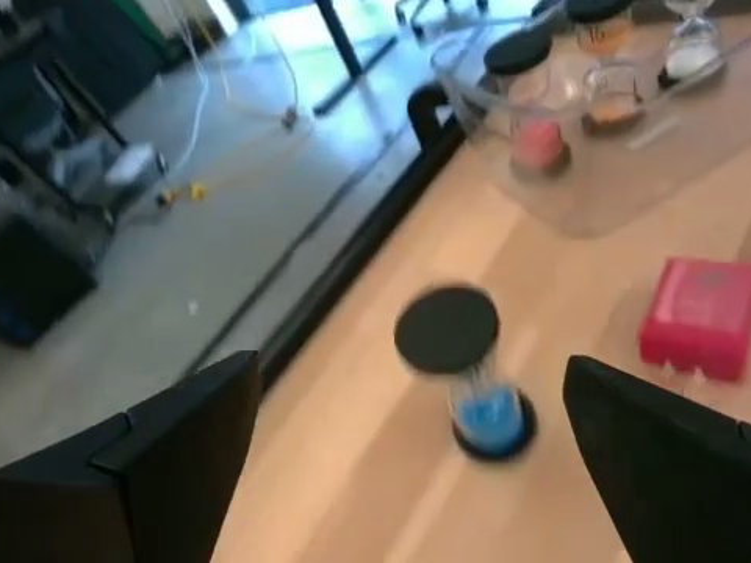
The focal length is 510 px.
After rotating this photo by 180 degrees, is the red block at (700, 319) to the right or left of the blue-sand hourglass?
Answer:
left
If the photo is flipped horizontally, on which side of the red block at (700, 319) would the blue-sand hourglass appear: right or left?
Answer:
right
